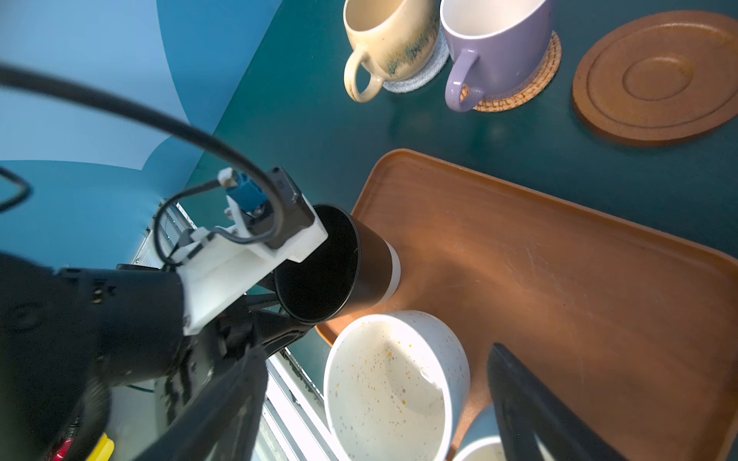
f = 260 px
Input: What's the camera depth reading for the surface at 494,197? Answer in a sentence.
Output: Relative to the camera, the surface at 494,197 sits at a depth of 9.9 inches.
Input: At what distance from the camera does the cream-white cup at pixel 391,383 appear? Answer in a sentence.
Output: Seen from the camera, the cream-white cup at pixel 391,383 lies at a depth of 9.4 inches.
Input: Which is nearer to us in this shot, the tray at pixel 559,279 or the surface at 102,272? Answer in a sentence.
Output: Between the tray at pixel 559,279 and the surface at 102,272, the one closer to the camera is the surface at 102,272.
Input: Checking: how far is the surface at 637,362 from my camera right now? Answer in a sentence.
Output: Along the camera's viewing axis, the surface at 637,362 is 7.0 inches out.
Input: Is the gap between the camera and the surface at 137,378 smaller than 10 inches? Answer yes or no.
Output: Yes
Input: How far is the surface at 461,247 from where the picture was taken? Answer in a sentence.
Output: The surface at 461,247 lies at roughly 10.0 inches from the camera.
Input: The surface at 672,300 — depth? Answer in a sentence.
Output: Along the camera's viewing axis, the surface at 672,300 is 7.0 inches out.
